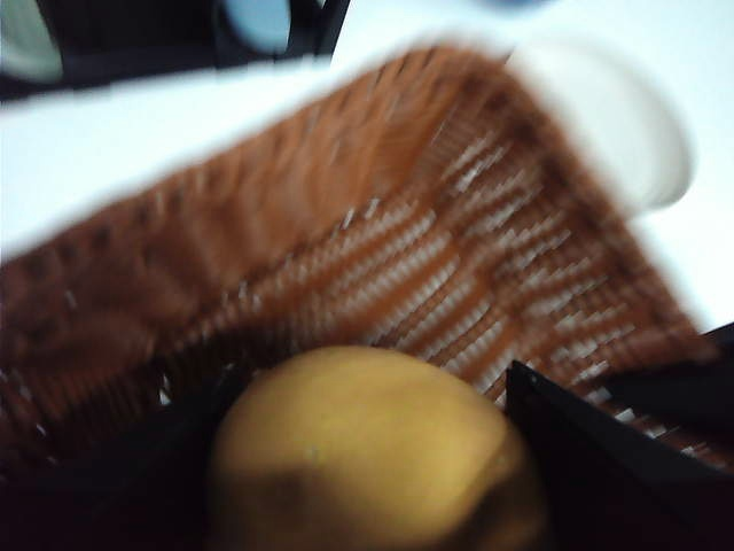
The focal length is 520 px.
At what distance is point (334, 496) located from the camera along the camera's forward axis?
10.2cm

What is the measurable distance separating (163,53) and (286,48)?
0.093 m

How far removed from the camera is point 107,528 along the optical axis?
0.089 meters

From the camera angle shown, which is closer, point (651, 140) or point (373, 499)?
point (373, 499)

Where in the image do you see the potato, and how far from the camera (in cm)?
(367,460), 10.5 cm

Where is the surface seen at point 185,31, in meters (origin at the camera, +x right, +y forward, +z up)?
(-0.141, 0.389, 0.182)

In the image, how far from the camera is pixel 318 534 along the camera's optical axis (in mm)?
100

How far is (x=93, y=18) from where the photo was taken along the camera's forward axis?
36.8 centimetres

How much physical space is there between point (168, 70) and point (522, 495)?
0.378 metres

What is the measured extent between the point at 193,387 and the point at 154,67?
12.82 inches

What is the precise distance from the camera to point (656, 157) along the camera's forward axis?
0.503 m

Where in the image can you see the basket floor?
(379,251)

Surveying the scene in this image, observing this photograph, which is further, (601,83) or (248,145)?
(601,83)

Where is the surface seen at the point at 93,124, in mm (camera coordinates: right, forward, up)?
(-191, 355, 103)

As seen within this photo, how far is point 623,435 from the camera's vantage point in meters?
0.100

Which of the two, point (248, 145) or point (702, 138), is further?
point (702, 138)

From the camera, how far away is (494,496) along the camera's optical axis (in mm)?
110

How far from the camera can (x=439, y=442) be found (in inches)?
4.33
